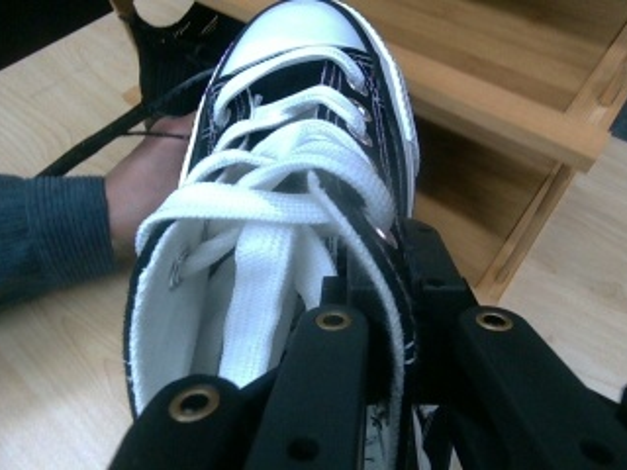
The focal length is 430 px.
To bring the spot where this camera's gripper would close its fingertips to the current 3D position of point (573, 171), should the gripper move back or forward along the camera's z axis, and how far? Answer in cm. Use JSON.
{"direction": "forward", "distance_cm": 12.0}

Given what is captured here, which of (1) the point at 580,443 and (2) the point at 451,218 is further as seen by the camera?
(2) the point at 451,218

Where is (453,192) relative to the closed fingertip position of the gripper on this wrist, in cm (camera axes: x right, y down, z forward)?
(11.6, -4.6, 28.5)

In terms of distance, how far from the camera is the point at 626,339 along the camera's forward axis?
31.1 cm

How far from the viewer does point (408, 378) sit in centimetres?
7.9

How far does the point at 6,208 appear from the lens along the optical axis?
288mm

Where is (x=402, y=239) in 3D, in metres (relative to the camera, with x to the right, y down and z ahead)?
(0.021, 0.001, 0.101)

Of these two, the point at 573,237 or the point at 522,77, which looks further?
the point at 573,237

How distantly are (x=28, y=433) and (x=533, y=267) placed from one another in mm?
407

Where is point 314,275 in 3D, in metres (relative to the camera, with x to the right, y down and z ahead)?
(0.000, 0.010, 0.102)

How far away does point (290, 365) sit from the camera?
63mm

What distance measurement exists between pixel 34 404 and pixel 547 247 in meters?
0.427

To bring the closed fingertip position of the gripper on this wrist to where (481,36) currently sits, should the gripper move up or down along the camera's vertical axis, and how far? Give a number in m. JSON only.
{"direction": "up", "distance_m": 0.118}

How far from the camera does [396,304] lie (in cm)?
8.1

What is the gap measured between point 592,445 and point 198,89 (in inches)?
11.66

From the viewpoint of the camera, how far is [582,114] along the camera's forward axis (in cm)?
18.6

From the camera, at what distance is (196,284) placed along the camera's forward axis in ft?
0.386

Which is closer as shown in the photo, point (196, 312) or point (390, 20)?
point (196, 312)

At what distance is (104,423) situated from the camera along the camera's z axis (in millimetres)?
314

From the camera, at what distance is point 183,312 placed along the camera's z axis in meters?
0.112

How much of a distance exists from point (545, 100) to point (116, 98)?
483 millimetres

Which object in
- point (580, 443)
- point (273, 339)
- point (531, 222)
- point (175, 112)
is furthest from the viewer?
point (175, 112)

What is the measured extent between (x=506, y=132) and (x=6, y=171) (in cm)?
49.5

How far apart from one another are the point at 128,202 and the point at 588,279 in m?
0.367

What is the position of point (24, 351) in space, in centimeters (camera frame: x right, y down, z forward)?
(-22.6, 9.2, 35.0)

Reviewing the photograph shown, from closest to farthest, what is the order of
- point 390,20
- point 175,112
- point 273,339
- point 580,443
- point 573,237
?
point 580,443
point 273,339
point 390,20
point 175,112
point 573,237

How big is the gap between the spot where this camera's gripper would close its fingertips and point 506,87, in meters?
0.147
